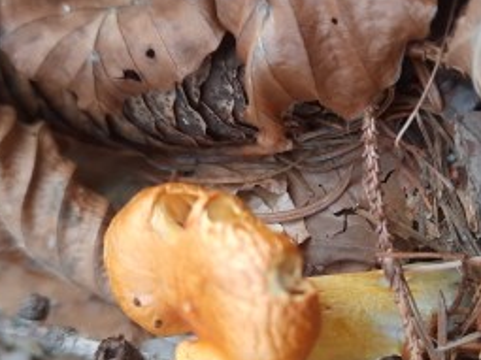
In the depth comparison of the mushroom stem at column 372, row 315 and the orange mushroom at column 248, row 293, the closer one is the orange mushroom.
